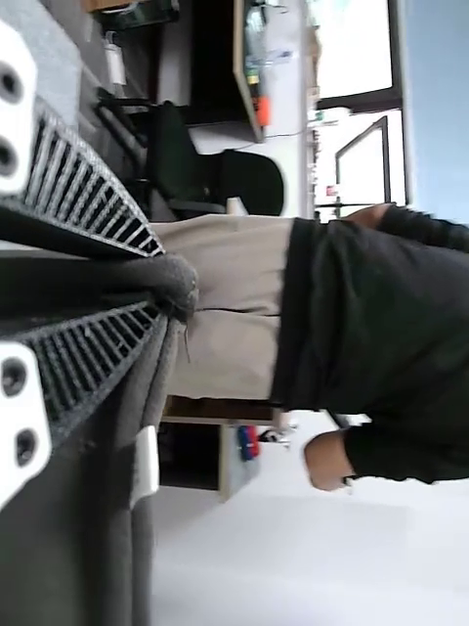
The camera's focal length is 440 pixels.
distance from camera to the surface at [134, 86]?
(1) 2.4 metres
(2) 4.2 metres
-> 1
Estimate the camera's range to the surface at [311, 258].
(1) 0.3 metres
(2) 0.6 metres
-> 2
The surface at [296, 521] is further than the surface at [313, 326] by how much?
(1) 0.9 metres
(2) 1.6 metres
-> 1
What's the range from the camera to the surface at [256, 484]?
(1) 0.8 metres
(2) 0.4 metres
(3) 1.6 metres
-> 3
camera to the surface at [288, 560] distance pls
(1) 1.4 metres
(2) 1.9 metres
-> 1
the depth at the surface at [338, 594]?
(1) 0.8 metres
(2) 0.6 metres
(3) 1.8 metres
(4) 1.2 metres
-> 4
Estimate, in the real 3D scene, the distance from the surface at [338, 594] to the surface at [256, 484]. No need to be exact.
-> 0.5 metres
